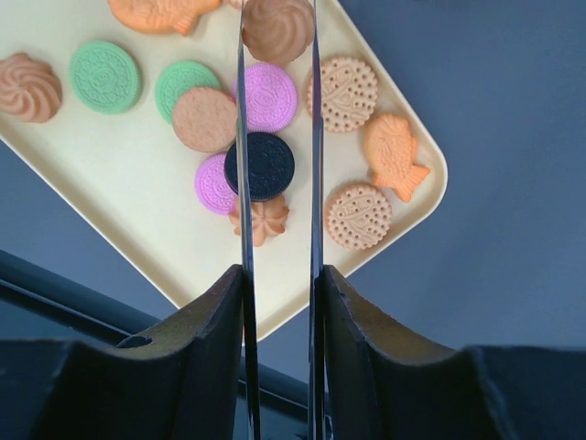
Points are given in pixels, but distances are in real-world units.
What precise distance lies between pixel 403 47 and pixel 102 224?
243 mm

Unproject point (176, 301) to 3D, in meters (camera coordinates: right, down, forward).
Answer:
(-0.090, 0.060, 0.275)

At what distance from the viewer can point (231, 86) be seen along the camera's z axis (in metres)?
0.24

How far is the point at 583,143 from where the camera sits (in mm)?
259

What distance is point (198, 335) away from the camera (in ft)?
0.25

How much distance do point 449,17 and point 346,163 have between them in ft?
0.38

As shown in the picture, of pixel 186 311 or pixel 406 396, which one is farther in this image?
pixel 186 311

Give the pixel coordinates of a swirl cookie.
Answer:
(277, 27)

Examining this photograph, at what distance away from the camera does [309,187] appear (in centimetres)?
26.0

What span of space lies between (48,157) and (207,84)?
0.12 meters

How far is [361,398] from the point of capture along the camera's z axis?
6.4 centimetres

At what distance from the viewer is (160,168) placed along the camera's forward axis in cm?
25.3

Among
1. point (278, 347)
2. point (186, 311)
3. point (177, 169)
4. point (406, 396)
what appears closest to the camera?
point (406, 396)

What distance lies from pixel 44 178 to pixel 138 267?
3.41 inches

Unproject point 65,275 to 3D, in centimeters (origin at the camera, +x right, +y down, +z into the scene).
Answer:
(-17.8, 4.1, 27.7)

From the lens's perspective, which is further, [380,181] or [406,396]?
[380,181]

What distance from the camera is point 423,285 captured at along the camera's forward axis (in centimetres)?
28.9

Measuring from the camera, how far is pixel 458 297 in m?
0.29
